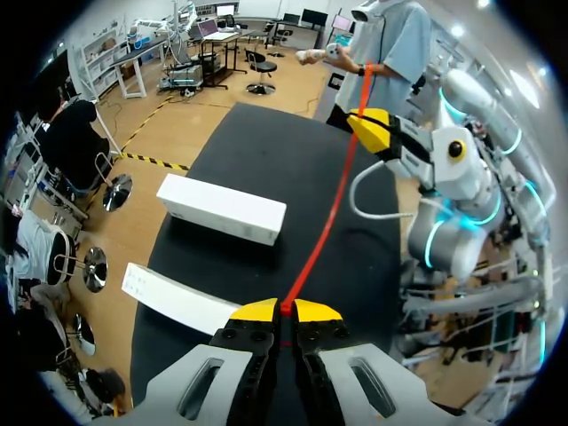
The point at <210, 126> is at a depth of sixty-three inches.
Ranking the point at <266, 134> and the point at <258, 286> by depth, the farther comes out as the point at <266, 134>.
In the depth comparison of the point at <401, 183> and the point at <283, 170>, the closer one is the point at <283, 170>.
The estimated depth of the point at <387, 232> from the camera is twenty-one inches.
Seen from the camera, the point at <287, 106> lies at a depth of seventy-five inches.
The vector from the point at <287, 106> to the point at <210, 126> has a length of thirty-six inches.
